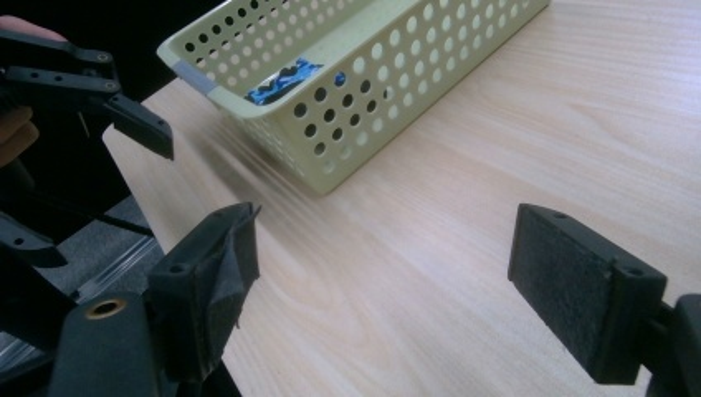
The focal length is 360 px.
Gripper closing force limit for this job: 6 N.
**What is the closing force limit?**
6 N

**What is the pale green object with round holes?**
It is a plastic basket.

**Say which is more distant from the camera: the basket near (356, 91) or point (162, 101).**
point (162, 101)

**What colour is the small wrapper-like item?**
It is mostly blue.

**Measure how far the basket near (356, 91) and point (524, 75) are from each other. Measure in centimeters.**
13.5 cm

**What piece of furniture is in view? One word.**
Table

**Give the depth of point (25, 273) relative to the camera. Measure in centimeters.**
38.9 cm

